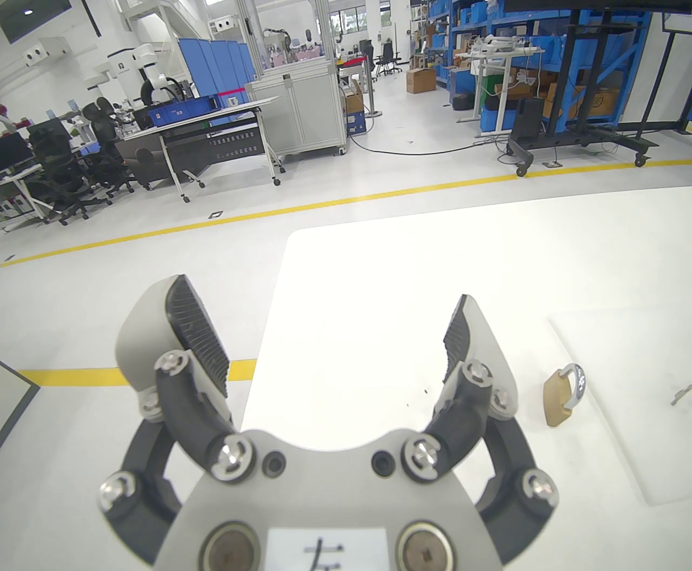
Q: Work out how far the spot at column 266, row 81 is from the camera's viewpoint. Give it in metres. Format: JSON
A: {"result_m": 2.59}
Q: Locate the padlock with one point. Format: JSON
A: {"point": [563, 398]}
